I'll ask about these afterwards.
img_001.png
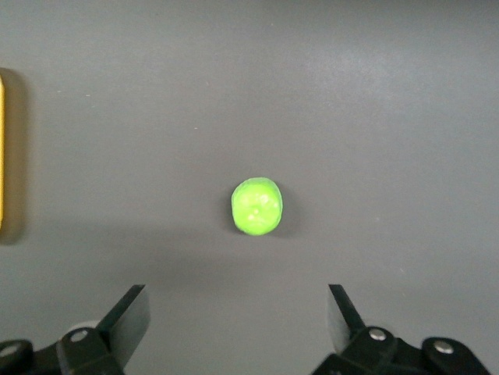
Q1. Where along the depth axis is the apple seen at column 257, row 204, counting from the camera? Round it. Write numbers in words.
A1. thirty-eight centimetres

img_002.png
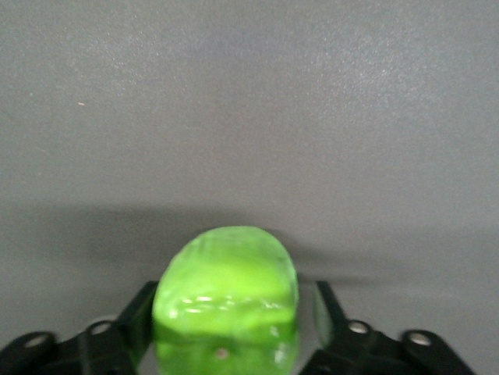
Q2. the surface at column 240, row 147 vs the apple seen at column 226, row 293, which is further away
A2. the surface at column 240, row 147

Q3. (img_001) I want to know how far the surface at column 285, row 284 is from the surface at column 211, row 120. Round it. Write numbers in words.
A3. twenty-six centimetres

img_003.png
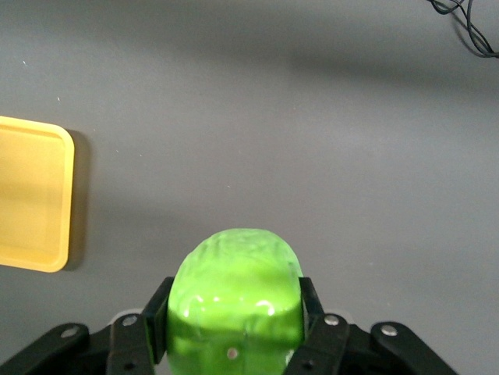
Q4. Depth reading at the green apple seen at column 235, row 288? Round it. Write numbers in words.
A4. fourteen centimetres

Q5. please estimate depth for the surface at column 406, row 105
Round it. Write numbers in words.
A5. fifty centimetres

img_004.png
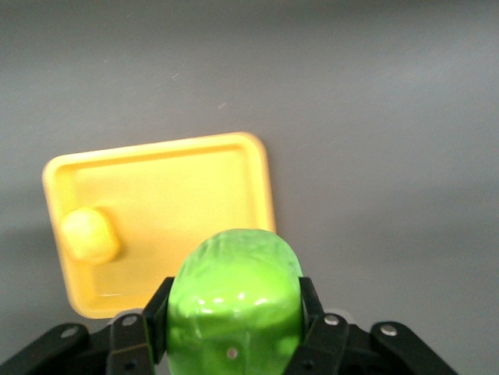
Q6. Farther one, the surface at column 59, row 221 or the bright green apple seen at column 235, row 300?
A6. the surface at column 59, row 221

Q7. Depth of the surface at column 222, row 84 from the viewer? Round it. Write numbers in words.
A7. forty-four centimetres

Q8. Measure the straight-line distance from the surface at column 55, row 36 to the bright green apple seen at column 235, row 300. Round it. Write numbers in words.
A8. fifty-one centimetres

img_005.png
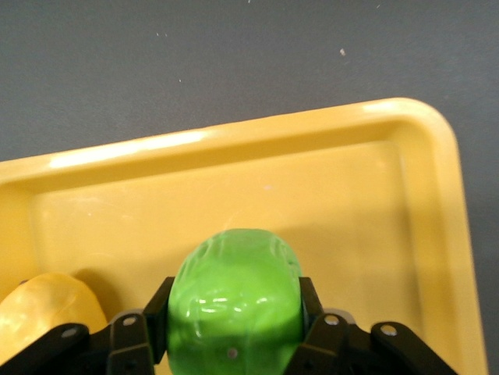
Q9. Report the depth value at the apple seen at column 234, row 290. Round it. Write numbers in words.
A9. thirteen centimetres

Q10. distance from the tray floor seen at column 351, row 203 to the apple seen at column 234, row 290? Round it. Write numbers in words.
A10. thirteen centimetres

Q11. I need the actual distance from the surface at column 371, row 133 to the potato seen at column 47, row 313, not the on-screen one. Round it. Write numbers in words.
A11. twenty-three centimetres

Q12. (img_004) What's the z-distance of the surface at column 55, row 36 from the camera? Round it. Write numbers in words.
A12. forty-four centimetres

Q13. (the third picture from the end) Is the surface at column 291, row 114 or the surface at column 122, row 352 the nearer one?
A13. the surface at column 122, row 352

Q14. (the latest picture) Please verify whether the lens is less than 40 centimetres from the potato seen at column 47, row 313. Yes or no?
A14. yes

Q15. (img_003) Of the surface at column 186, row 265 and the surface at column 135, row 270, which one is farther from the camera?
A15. the surface at column 135, row 270

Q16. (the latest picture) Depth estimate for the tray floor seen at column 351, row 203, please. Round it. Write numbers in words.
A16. twenty-two centimetres

